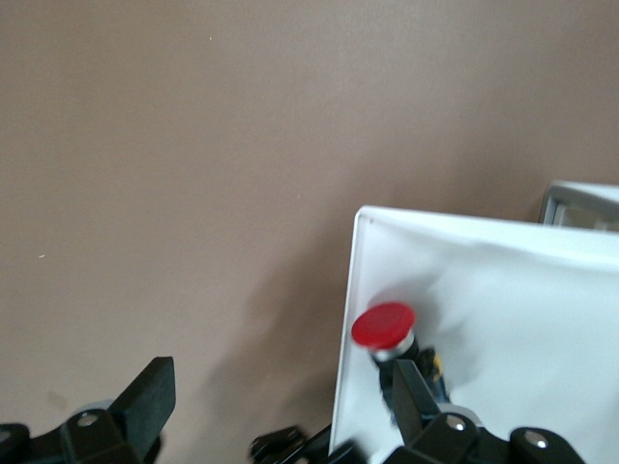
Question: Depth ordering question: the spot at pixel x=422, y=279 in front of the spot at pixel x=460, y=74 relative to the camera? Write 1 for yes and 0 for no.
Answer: 1

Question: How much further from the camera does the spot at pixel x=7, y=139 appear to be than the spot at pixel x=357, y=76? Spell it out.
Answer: eighty millimetres

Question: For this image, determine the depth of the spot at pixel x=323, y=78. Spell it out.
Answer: three hundred thirty-seven millimetres

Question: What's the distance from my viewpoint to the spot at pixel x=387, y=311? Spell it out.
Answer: two hundred twenty-four millimetres

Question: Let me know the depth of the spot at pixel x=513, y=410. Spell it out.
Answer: two hundred twenty-nine millimetres

